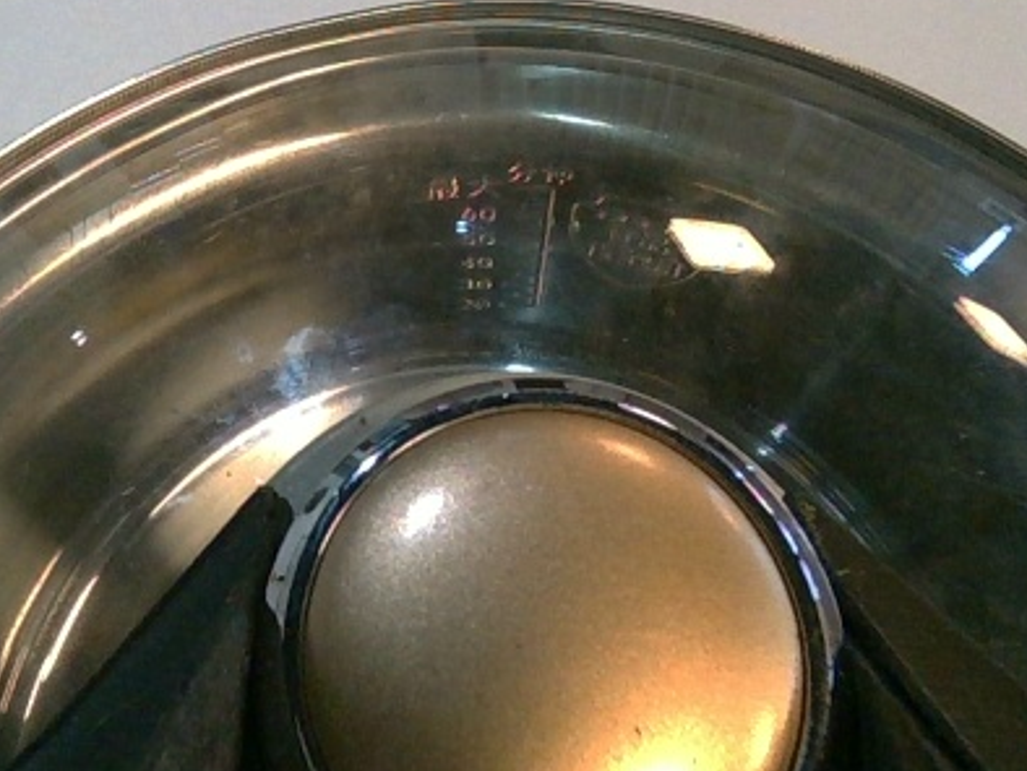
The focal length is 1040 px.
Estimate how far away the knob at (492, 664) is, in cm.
7.8
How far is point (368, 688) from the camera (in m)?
0.078
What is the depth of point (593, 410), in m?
0.089
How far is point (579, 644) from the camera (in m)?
0.079
